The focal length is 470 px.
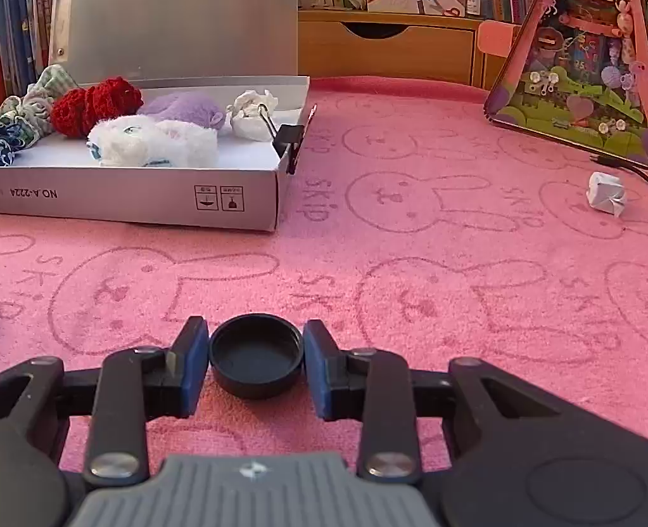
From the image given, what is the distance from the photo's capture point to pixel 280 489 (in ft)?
0.18

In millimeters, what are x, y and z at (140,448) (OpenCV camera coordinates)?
(-25, 27, 61)

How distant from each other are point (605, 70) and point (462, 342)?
32.3 centimetres

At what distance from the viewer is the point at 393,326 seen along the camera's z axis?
0.19m

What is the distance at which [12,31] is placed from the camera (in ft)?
1.51

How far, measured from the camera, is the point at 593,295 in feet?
0.69

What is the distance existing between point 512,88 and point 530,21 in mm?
67

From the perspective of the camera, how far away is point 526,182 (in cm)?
31.3

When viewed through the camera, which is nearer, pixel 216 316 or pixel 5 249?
pixel 216 316

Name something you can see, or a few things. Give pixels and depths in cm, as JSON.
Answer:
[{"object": "round black cap", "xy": [256, 361], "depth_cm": 14.9}, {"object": "grey cardboard box", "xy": [108, 196], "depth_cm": 23.8}, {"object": "pink triangular toy house", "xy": [583, 53], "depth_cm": 34.8}]

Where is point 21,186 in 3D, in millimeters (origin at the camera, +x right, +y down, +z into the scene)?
(-179, -43, 237)

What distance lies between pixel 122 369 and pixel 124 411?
0.01 m

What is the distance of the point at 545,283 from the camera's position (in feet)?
0.71

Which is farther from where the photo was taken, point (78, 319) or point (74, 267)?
point (74, 267)

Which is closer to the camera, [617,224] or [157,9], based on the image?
[617,224]

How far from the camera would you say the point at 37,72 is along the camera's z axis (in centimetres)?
49.6

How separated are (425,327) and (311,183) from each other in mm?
142

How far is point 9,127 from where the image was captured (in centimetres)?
32.3
